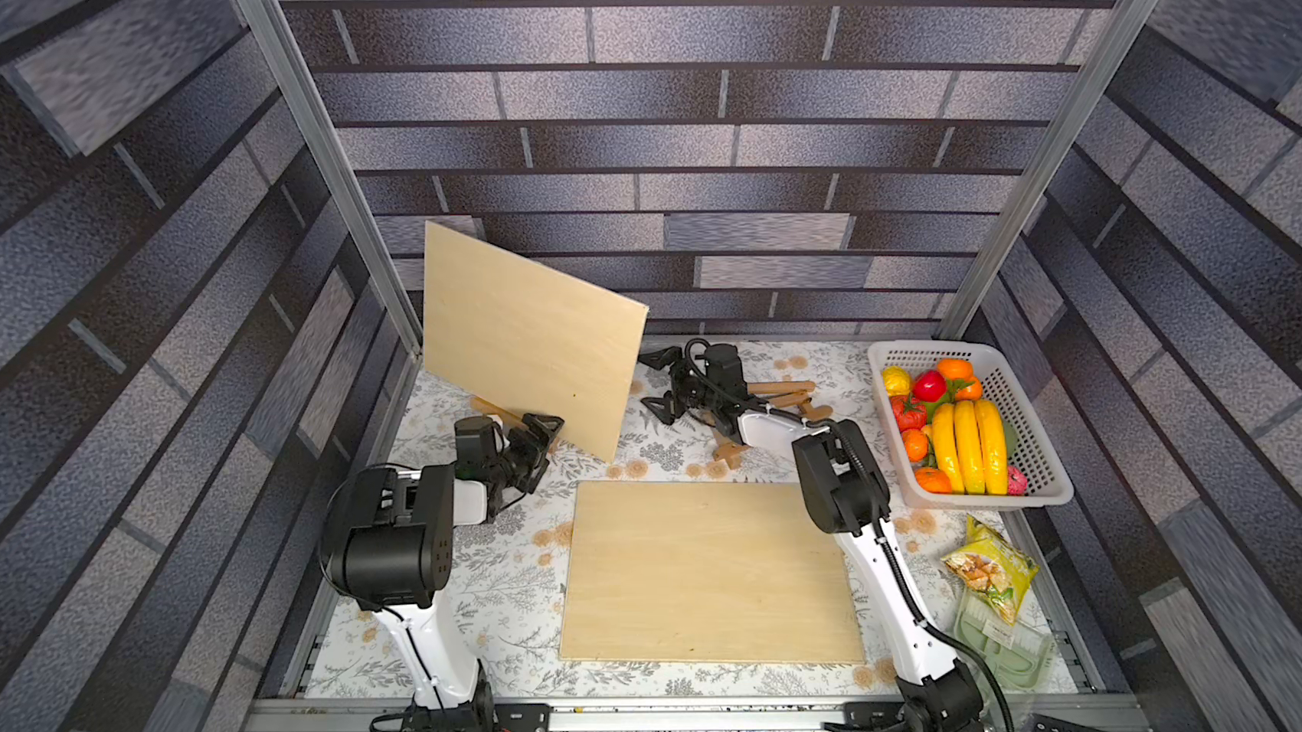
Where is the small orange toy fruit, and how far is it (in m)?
(916, 442), 0.995 m
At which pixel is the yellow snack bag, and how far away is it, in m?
(988, 563), 0.856 m
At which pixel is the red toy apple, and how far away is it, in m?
(930, 386), 1.015 m
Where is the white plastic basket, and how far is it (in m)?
(962, 434), 0.963 m
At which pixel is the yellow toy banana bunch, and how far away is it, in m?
(969, 437), 0.954 m
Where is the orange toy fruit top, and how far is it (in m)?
(955, 369), 1.050 m
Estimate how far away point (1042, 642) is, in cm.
82.6
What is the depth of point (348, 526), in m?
0.528
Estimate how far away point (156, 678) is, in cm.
62.2
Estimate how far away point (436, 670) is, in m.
0.600
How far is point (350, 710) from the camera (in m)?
0.788
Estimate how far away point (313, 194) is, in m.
0.916
